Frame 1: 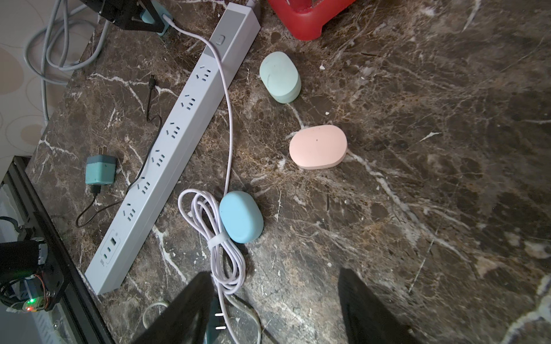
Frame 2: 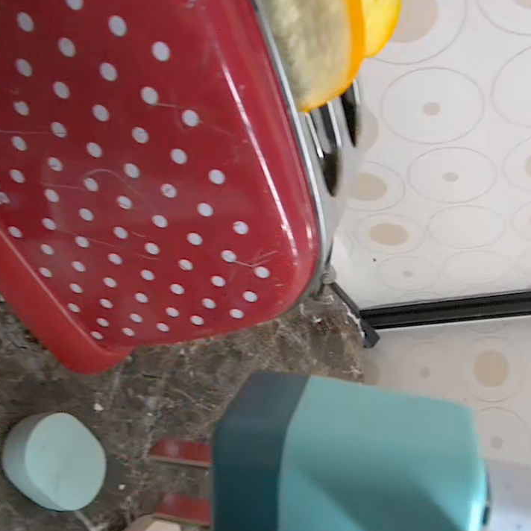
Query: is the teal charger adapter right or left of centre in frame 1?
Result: left
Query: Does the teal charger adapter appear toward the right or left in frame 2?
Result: right
